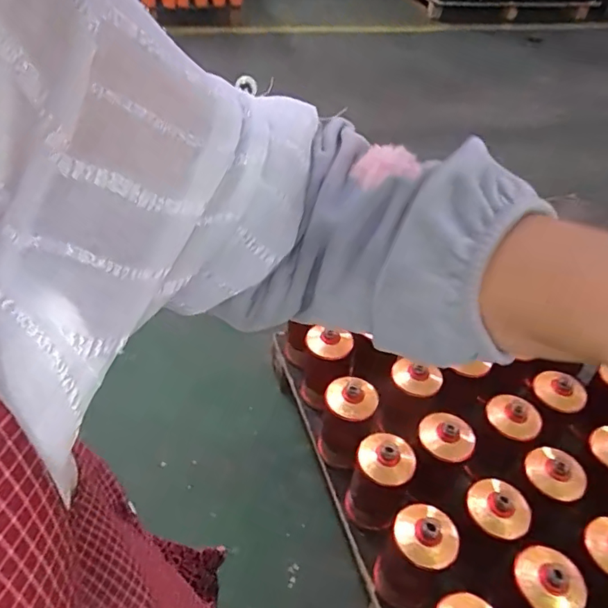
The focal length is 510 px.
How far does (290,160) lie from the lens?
0.780ft

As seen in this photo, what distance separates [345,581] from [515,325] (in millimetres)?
838

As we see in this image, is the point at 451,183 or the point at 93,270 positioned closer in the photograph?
the point at 93,270

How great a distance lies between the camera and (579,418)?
978 mm

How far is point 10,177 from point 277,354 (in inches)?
39.52

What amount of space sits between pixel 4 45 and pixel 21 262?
6.2cm

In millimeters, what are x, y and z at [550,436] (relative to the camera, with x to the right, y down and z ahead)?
(479, 259, 989)

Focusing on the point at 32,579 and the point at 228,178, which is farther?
the point at 228,178

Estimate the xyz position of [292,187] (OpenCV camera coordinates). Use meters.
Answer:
(-0.005, -0.055, 0.240)

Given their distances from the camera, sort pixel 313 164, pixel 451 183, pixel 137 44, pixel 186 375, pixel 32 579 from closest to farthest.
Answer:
pixel 32 579, pixel 137 44, pixel 451 183, pixel 313 164, pixel 186 375

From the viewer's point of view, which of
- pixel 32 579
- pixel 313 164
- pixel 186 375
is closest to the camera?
pixel 32 579

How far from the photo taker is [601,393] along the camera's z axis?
941 millimetres

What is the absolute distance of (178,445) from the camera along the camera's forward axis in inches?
41.78

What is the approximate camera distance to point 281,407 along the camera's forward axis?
1120mm

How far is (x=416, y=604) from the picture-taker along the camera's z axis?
2.490ft

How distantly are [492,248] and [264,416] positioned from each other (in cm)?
95.4

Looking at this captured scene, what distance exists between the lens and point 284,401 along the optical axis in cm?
112.8

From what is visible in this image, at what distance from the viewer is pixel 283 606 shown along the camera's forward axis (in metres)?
0.867

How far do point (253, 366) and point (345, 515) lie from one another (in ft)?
1.339

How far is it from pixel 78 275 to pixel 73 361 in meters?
0.028

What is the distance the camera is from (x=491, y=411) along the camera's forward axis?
2.816ft

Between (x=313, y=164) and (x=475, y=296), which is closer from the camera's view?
(x=475, y=296)

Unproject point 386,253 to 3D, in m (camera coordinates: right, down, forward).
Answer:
(0.036, -0.022, 0.219)
